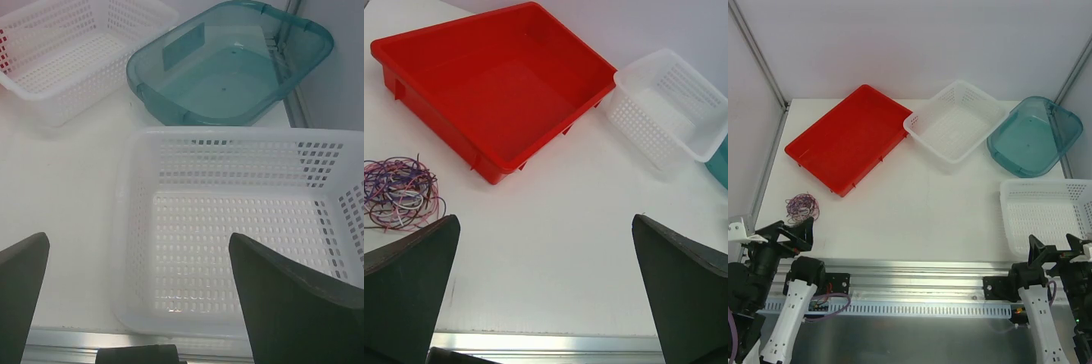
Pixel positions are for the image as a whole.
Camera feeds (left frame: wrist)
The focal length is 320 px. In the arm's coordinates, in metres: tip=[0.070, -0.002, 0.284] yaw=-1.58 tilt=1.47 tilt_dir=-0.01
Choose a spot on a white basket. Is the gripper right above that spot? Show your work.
White basket: pixel (146, 168)
Going straight down, the gripper lands at: (147, 321)
Error right in the picture ≈ 0.001 m
Error up in the picture ≈ 0.220 m
Picture right, in the arm's axes = (cos(yaw), sin(yaw)) = (cos(-1.58), sin(-1.58)) = (-0.009, -1.000)
Picture up, in the arm's axes = (-sin(yaw), cos(yaw)) = (1.000, -0.009)
Move = error right × picture right + error up × picture up = 0.001 × (-0.009, -1.000) + 0.220 × (1.000, -0.009) = (0.220, -0.003) m
Goal = tip + move = (0.070, -0.002) + (0.220, -0.003) = (0.290, -0.005) m
Length of the move = √(0.220² + (-0.003)²) = 0.220 m
Lined up (within 0.02 m)? 0.220 ≥ 0.02, so no
